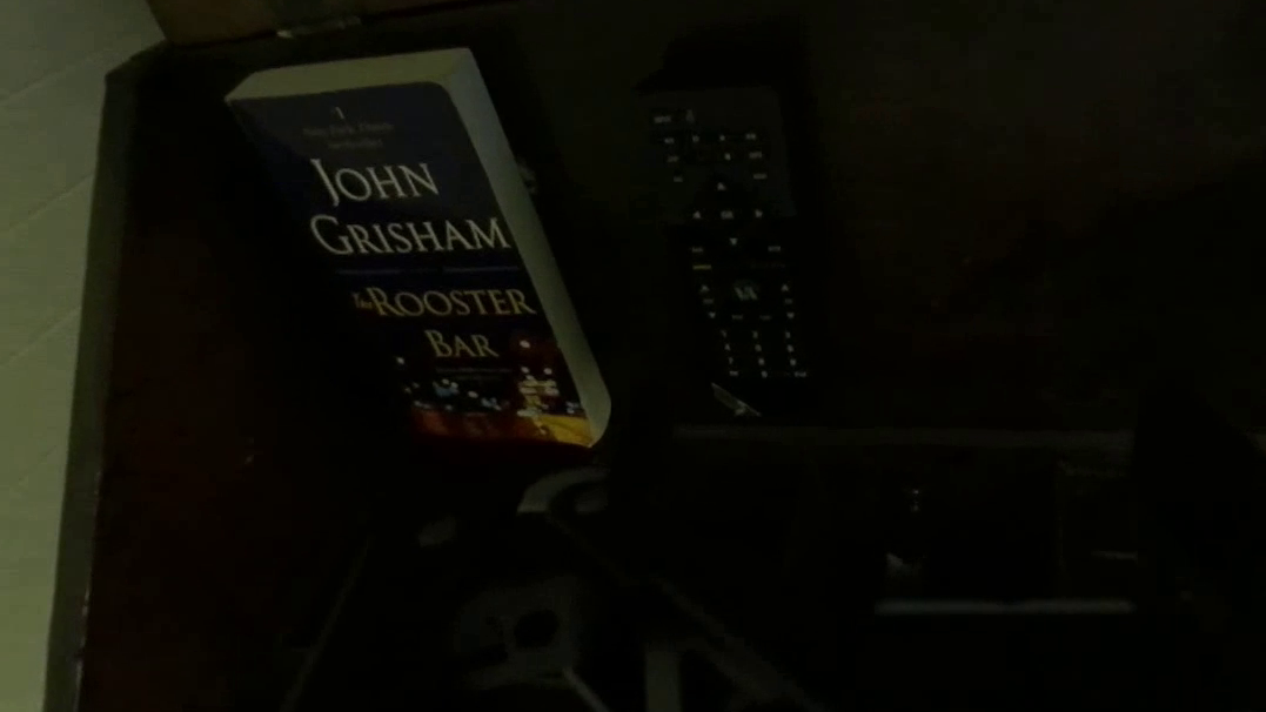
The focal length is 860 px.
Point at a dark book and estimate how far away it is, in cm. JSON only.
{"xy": [374, 129], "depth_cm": 33.5}
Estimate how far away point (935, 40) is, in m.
0.293
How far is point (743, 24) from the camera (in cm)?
30.6
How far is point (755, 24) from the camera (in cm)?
30.5
